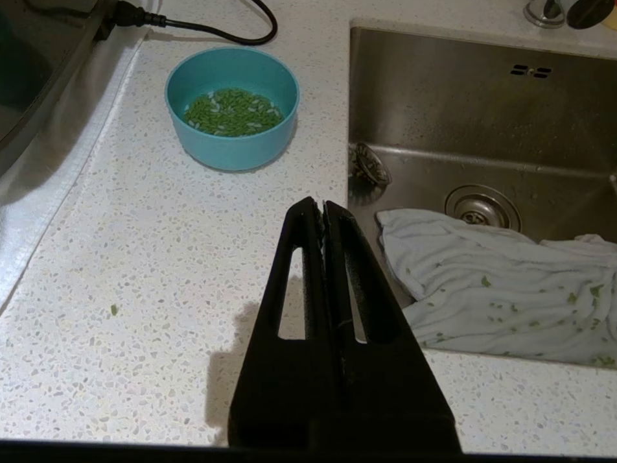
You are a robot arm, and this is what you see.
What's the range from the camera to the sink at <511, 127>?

60 centimetres

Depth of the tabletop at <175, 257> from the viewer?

30 centimetres

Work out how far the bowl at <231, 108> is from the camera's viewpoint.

37 centimetres

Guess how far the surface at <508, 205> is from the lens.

63 centimetres

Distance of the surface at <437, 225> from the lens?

57 centimetres

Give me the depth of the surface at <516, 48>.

52 centimetres

